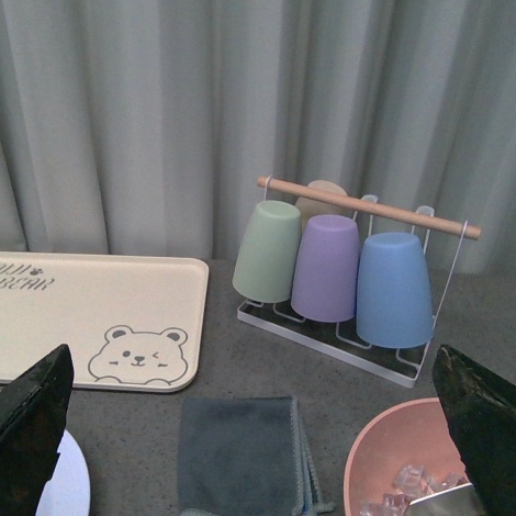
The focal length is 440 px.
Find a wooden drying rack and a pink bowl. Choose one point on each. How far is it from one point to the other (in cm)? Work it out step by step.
Wooden drying rack: at (429, 222), depth: about 45.9 cm
Pink bowl: at (395, 434), depth: about 34.7 cm
Gap in the image plane: about 19.7 cm
Depth gap = 45.9 - 34.7 = 11.2 cm
Straight-line distance = sqrt(gap in the image plane^2 + depth gap^2) = sqrt(19.7^2 + 11.2^2) = 22.7 cm
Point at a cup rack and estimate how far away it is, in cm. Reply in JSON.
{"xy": [400, 367], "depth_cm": 50.4}
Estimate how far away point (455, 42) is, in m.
0.551
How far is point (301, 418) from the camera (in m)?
0.429
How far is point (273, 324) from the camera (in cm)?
56.9
